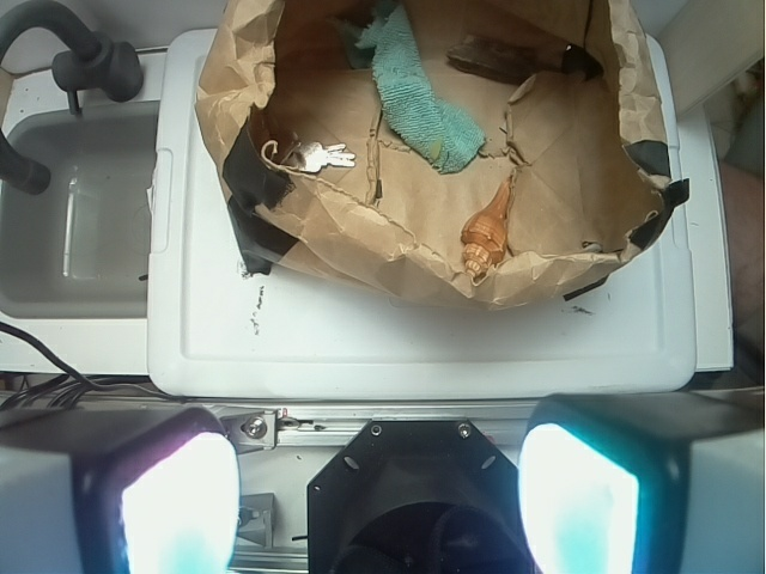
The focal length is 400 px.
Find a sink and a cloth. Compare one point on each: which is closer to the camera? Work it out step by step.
Sink: pixel (72, 287), depth ≈ 31.0 cm
Cloth: pixel (419, 96), depth ≈ 28.0 cm
Compare the depths: 28.0 < 31.0
Closer to the camera: cloth
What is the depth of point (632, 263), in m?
0.29
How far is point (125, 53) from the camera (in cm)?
29.7
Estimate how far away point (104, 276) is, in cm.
31.0
